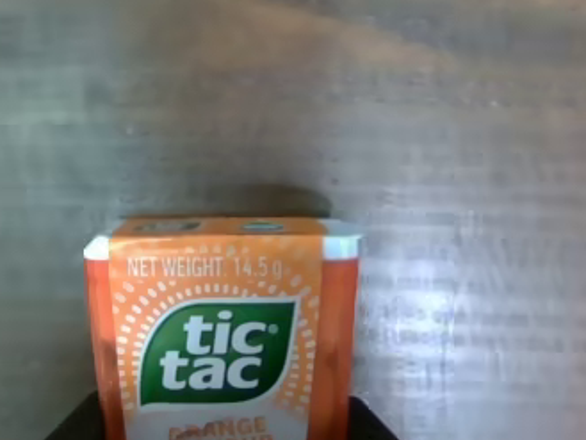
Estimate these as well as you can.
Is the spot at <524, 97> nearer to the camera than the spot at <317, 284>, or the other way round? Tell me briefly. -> The spot at <317, 284> is closest.
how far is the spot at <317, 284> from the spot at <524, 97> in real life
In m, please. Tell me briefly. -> About 0.050 metres, straight-line.
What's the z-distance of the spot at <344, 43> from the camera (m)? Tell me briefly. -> It's roughly 0.094 metres from the lens.
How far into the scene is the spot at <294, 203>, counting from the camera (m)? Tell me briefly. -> 0.097 metres from the camera.
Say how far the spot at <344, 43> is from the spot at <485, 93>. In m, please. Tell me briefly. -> Roughly 0.025 metres.
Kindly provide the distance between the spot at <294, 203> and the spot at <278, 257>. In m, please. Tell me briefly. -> The distance is about 0.021 metres.
